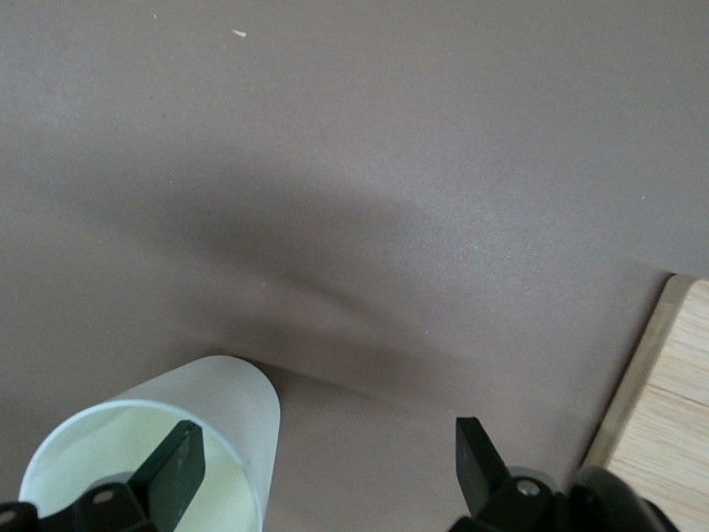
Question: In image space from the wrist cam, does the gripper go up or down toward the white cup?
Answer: up

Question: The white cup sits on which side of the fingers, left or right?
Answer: left

